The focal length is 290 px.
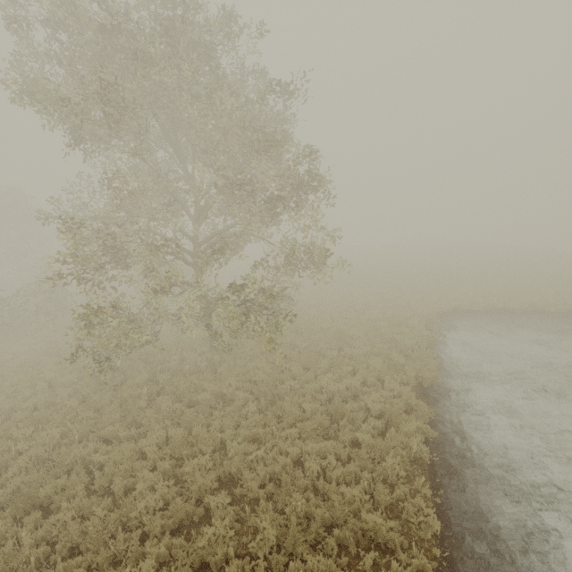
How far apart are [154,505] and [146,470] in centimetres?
123

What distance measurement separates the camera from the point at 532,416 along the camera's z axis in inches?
357

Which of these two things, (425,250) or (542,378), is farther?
(425,250)

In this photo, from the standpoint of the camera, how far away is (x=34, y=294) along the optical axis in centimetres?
1884

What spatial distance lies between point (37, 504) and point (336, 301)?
16.6m

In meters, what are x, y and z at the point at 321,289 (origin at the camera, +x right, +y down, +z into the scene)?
(2.92, 0.26, 23.64)

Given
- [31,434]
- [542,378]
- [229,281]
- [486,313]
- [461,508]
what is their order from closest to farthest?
1. [461,508]
2. [31,434]
3. [542,378]
4. [486,313]
5. [229,281]

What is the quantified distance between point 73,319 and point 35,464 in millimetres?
4020

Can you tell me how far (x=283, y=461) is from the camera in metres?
7.41

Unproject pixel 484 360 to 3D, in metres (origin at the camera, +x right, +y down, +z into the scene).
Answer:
(8.60, 3.23, 12.38)

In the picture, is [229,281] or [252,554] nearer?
[252,554]

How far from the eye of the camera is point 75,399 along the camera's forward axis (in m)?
11.0

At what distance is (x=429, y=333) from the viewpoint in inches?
548

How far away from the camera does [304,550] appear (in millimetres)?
5301

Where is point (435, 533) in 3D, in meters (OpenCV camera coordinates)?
(2.81, 4.64, 5.38)

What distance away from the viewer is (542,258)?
99.1 ft

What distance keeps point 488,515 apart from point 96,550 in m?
8.25

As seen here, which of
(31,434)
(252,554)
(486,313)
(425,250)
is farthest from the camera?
(425,250)

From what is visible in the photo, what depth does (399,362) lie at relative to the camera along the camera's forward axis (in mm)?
12297

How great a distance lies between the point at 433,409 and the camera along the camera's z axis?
9.39m

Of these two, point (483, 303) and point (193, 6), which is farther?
point (483, 303)

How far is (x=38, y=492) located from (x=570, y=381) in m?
16.9

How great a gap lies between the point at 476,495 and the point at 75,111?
15907 mm
